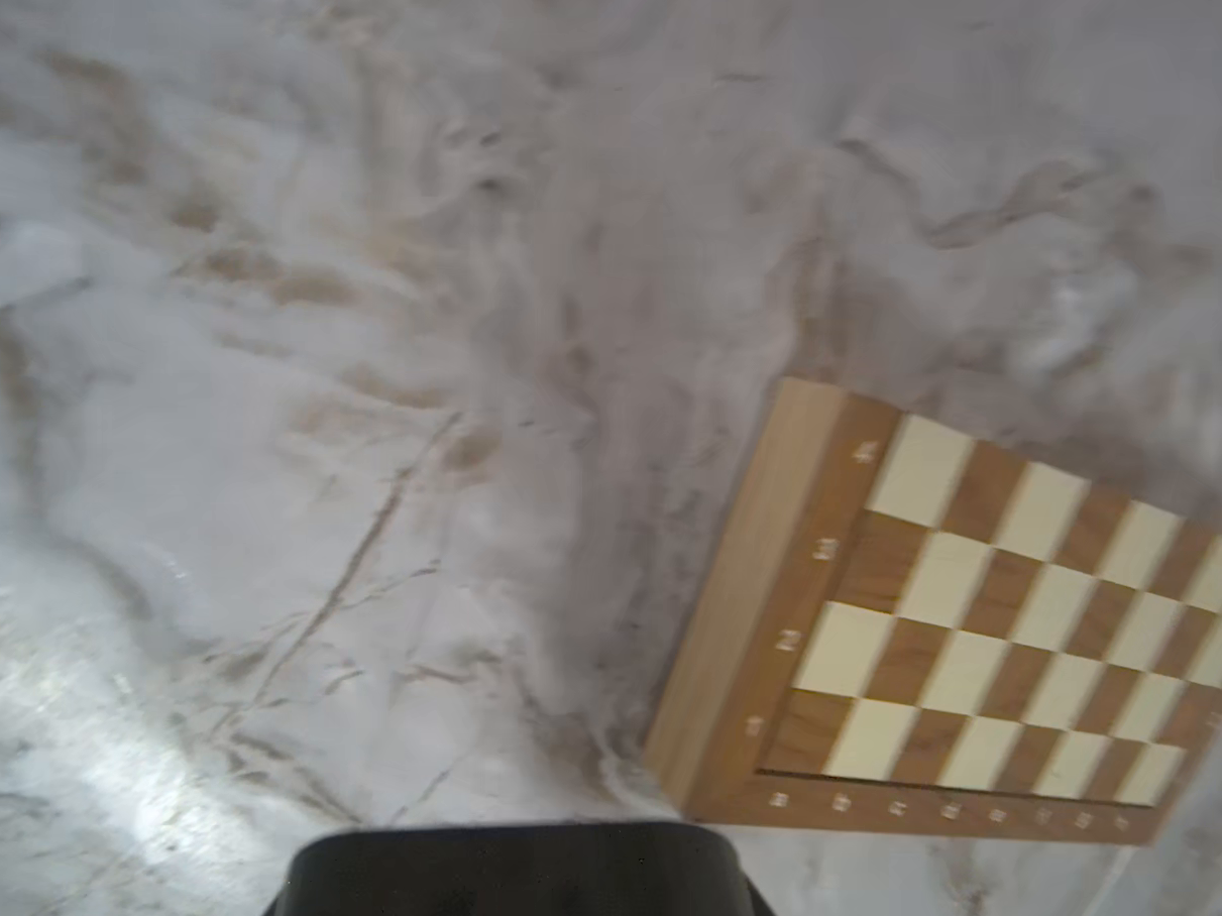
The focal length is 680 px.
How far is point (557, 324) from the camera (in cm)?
17.6
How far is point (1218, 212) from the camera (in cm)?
23.2
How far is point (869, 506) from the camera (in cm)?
18.6
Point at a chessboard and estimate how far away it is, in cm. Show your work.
Pixel: (974, 643)
Edge pixels: (911, 831), (1049, 466)
Size in the image = √((1049 - 911)² + (831 - 466)²) = 390 px
True size ≈ 12.3 cm
Distance from the camera = focal length × true size / size in the image = 680 × 12.3 / 390 = 21.4 cm
